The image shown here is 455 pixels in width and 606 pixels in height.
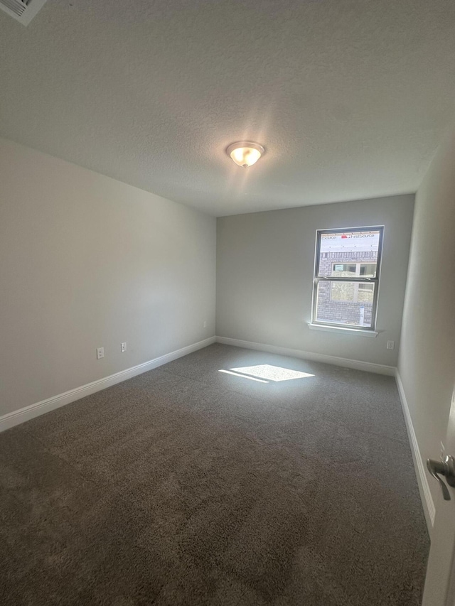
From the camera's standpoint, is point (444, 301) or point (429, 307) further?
point (429, 307)

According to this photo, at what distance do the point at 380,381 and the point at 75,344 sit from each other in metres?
3.74

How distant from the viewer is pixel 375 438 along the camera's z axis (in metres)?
2.14

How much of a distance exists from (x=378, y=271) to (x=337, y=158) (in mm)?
1857

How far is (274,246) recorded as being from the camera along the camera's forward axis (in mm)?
4137

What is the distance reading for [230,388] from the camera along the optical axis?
298 centimetres

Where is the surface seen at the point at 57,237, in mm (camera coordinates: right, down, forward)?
(-1662, -641, 2408)

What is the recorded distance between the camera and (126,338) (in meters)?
3.19

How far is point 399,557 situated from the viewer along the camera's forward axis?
48.1 inches

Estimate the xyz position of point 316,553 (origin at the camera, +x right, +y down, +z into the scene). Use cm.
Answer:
(45, 126, 124)

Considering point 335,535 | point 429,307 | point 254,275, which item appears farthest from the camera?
point 254,275

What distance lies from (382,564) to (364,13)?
2.45 metres

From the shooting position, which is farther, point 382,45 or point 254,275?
point 254,275

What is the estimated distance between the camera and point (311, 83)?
1.35m

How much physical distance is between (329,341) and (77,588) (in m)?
3.60

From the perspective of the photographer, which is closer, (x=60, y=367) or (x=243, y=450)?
(x=243, y=450)

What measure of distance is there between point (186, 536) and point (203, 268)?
12.1 feet

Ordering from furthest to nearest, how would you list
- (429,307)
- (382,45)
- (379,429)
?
(379,429)
(429,307)
(382,45)

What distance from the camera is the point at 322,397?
2.81 meters

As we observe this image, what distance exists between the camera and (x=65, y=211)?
8.03ft

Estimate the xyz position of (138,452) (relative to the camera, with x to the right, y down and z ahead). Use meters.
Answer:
(-0.70, 1.17, 1.93)

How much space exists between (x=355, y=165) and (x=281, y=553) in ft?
9.73

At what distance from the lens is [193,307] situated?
4.33m
